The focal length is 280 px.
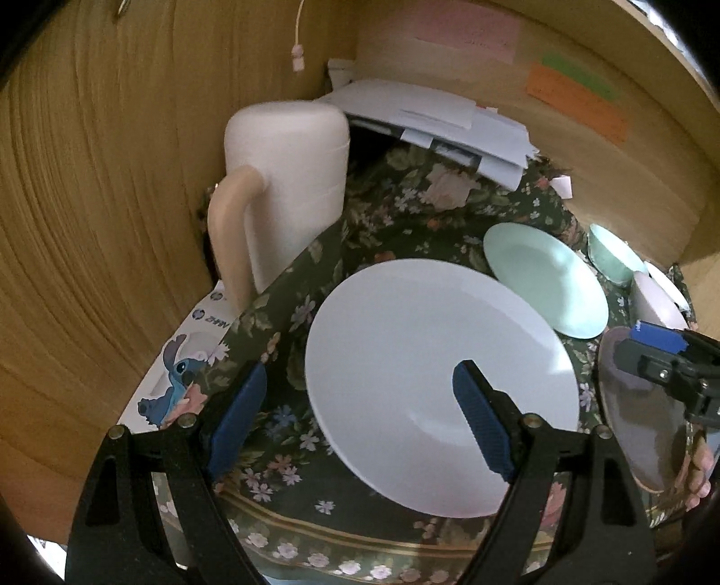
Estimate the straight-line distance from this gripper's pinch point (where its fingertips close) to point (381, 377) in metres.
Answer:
0.044

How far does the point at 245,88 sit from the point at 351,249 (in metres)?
0.164

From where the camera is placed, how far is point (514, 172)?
0.639ft

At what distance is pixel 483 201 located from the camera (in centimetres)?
28.0

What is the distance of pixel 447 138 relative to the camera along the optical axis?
0.192m

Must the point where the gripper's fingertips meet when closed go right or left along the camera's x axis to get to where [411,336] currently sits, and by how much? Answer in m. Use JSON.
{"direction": "right", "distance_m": 0.036}

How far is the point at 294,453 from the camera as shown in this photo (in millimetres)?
142

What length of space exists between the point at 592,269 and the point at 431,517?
410 millimetres

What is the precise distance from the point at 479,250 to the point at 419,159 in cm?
12.0

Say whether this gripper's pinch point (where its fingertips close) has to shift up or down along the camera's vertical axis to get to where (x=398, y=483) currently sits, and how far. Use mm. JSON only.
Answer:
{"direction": "down", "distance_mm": 57}

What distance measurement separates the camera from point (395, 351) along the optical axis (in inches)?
7.18

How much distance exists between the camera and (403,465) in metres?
0.119

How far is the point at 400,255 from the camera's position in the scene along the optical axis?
26.5 cm

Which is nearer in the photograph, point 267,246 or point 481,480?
point 481,480

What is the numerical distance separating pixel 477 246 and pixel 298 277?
0.220m

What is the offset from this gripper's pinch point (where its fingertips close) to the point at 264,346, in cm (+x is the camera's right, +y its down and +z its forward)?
(-4.9, -0.6, 0.4)

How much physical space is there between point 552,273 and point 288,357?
317 mm

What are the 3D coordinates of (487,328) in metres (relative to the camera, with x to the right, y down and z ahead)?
(0.102, 0.031, 0.205)

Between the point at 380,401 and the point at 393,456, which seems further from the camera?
the point at 380,401

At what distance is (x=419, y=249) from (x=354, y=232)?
0.066m

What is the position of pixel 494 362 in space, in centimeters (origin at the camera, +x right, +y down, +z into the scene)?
(10.0, 5.4, 18.5)

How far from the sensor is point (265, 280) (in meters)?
0.191

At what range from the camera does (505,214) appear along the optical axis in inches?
11.61

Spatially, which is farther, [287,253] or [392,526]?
[287,253]

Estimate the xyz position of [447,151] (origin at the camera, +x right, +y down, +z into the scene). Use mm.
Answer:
(74, -116, 204)
